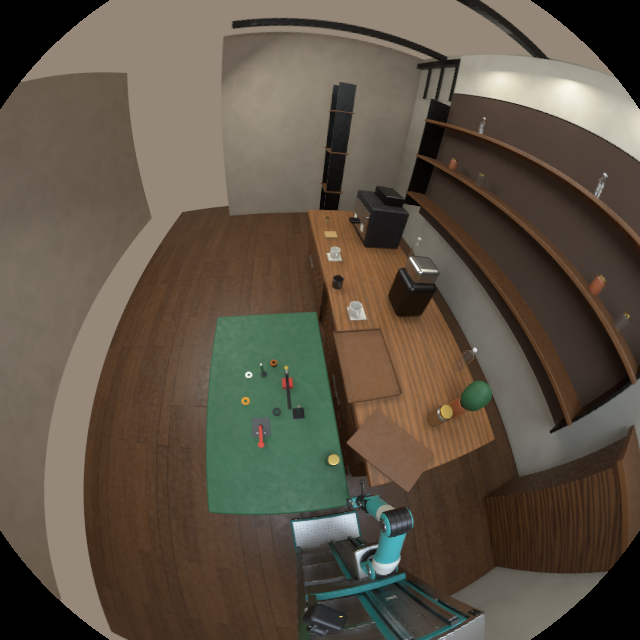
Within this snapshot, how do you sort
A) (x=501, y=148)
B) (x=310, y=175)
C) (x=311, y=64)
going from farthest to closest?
1. (x=310, y=175)
2. (x=311, y=64)
3. (x=501, y=148)

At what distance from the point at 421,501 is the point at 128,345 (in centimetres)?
384.3

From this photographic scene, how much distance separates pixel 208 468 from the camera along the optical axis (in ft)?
3.335

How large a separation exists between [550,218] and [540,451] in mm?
2446

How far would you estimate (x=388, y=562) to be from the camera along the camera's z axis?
45.6 cm

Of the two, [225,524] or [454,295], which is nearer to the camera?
[225,524]

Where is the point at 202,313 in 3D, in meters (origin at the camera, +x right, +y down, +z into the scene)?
(-1.541, -0.085, 2.761)

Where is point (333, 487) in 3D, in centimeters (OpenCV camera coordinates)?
(7.4, 92.2, 103.8)

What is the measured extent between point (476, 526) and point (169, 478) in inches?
123.94

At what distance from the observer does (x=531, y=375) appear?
5.754 ft

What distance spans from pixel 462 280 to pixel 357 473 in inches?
114.30

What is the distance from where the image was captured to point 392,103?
292.0 centimetres

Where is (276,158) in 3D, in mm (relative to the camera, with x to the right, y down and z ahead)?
(-854, -3172, 3711)

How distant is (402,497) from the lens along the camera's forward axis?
161.8cm

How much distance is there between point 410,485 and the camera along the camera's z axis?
1033mm

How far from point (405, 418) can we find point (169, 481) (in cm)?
216.9

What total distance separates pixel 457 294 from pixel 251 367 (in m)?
3.087

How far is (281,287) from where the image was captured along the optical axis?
10.430 feet

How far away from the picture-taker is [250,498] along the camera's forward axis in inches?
37.35

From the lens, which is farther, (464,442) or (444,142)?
(444,142)

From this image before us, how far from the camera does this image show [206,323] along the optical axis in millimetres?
2669

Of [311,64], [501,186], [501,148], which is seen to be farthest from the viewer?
[311,64]

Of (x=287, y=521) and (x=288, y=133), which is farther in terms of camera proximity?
(x=288, y=133)
